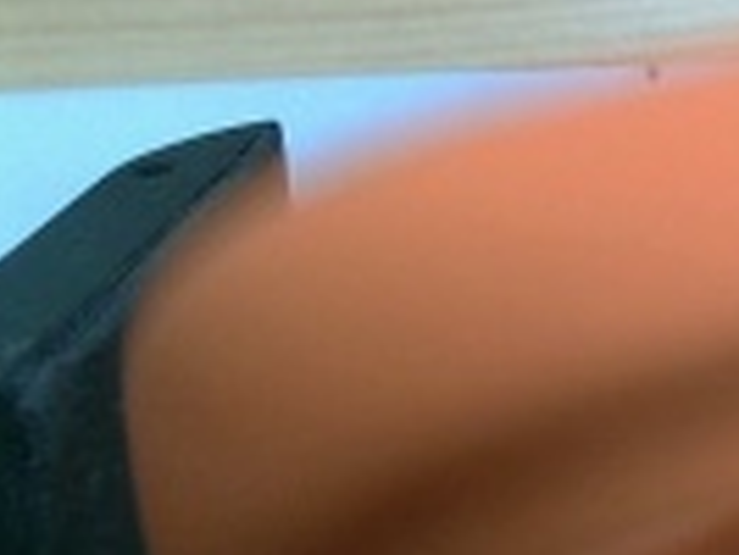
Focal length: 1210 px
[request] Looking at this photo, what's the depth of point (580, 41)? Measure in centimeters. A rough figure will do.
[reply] About 25 centimeters.
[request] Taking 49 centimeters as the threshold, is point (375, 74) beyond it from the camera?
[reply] No
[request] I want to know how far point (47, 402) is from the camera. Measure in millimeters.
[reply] About 71 millimeters from the camera.
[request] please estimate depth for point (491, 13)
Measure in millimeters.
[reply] The depth is 258 millimeters.
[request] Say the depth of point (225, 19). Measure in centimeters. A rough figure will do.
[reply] It's 26 centimeters away.
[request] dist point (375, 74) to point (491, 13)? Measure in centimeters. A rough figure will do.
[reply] The distance is about 4 centimeters.
